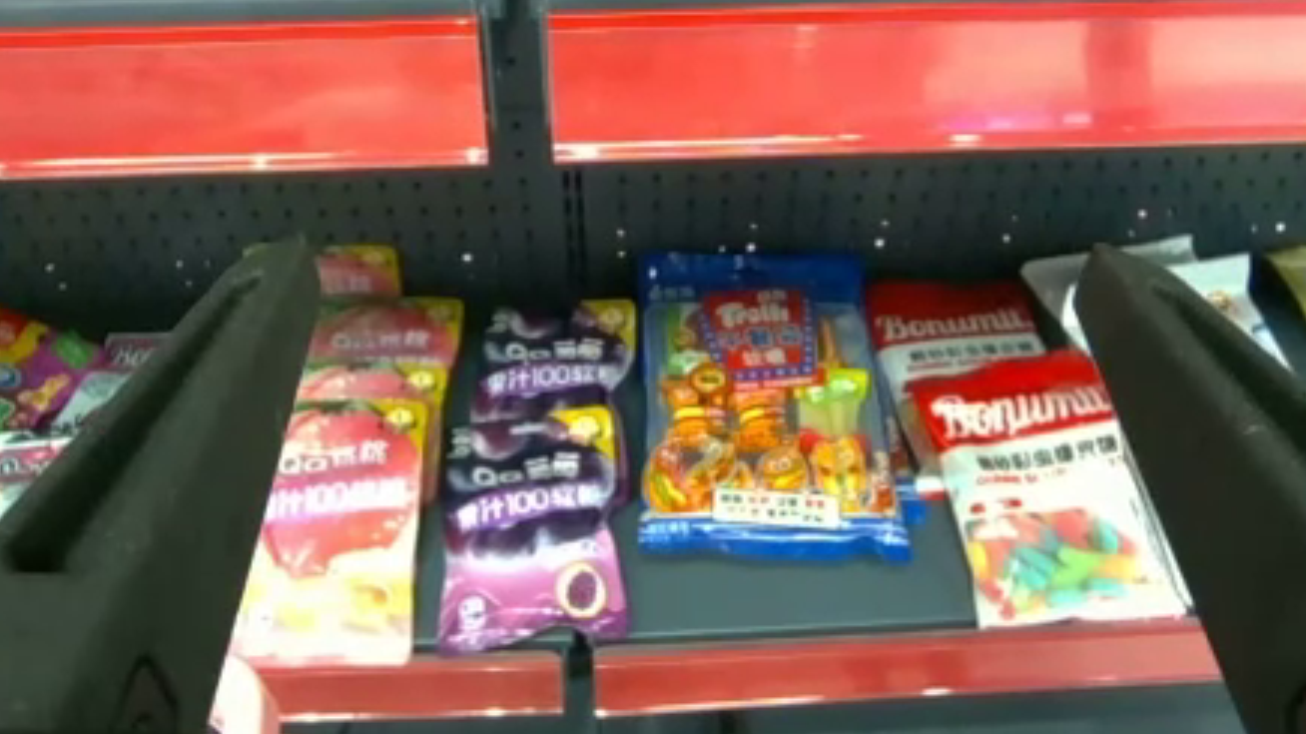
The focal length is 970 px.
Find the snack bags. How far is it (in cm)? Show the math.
Pixel: (768, 408)
Opposite edges: (646, 405), (889, 408)
Span in pixels = √((889 − 646)² + (408 − 405)²) = 243 px
True span ≈ 16.0 cm
Depth = focal length × true span ÷ span in pixels = 970 × 16.0 ÷ 243 = 63.9 cm
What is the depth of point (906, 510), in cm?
61.0
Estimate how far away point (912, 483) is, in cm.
62.1
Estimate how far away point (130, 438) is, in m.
0.088
